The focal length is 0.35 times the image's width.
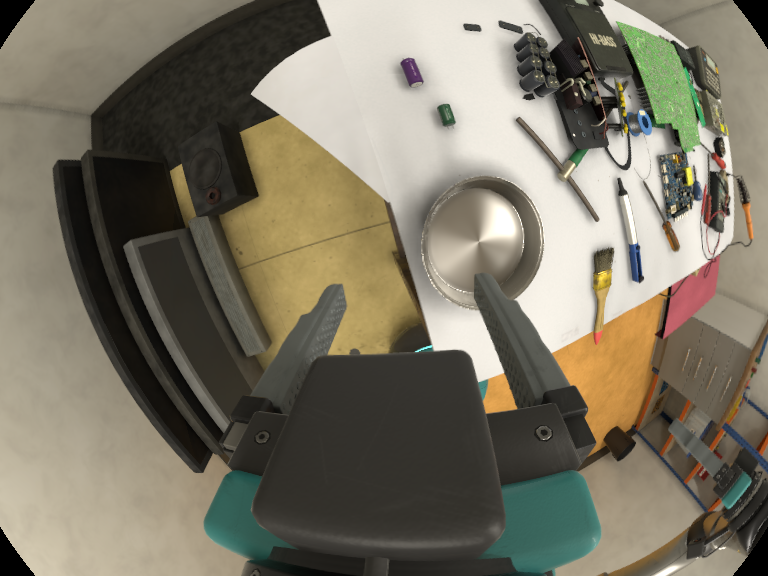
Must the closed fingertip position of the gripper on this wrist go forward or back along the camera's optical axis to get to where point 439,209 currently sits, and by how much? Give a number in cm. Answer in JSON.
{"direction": "forward", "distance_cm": 12.3}

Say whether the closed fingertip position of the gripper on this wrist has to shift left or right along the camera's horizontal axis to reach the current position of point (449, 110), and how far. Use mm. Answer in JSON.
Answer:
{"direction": "right", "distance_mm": 58}

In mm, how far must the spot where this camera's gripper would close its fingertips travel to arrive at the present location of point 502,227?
198

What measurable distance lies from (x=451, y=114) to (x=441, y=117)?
0.01 metres

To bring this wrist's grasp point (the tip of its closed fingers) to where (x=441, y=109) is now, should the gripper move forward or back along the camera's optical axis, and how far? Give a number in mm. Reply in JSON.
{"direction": "forward", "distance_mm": 87}

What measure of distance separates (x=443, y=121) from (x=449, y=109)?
0.054ft

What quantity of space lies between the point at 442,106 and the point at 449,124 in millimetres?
23

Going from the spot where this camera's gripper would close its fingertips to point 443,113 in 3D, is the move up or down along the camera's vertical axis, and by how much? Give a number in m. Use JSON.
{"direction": "up", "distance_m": 0.196}

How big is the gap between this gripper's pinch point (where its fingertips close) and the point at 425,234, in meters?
0.12

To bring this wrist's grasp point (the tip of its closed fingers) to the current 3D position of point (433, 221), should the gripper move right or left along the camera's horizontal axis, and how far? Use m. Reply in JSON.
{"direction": "right", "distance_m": 0.040}

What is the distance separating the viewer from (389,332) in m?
1.17

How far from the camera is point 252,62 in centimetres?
78.4

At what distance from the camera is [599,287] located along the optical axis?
0.33 metres

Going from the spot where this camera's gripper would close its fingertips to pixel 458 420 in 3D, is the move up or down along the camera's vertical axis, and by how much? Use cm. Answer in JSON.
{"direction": "down", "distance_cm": 1.7}

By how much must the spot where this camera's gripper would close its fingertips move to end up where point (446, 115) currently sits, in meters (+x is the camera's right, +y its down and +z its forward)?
(0.054, -0.194, 0.088)

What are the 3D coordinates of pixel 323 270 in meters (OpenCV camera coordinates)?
(-0.243, -0.070, 1.077)

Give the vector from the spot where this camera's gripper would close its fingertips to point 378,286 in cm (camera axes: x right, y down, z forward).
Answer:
(-3.8, -0.8, 94.1)

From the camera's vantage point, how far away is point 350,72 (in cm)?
24.8

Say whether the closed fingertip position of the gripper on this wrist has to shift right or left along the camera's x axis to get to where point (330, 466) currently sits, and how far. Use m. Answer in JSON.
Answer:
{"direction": "left", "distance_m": 0.022}

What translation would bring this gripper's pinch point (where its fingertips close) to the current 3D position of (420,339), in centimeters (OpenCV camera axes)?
(11.2, 17.8, 76.4)
